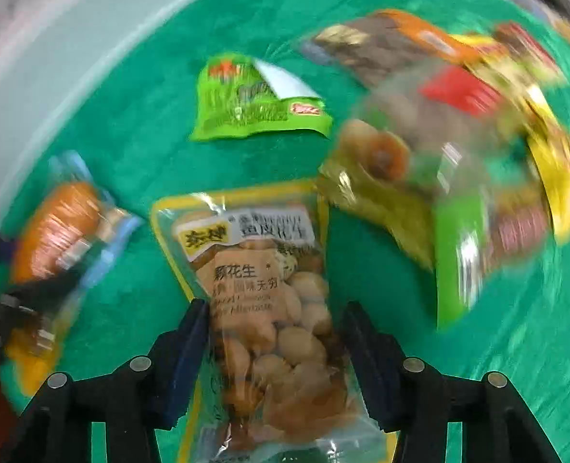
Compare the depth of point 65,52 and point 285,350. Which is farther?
point 65,52
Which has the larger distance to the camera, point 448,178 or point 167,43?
point 167,43
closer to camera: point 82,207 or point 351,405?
point 351,405
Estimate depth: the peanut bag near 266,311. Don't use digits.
one hundred twenty-five millimetres
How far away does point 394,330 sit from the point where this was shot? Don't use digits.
one hundred forty-four millimetres
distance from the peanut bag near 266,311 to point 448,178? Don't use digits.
ninety-six millimetres
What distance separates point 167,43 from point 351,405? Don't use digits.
three hundred forty-six millimetres
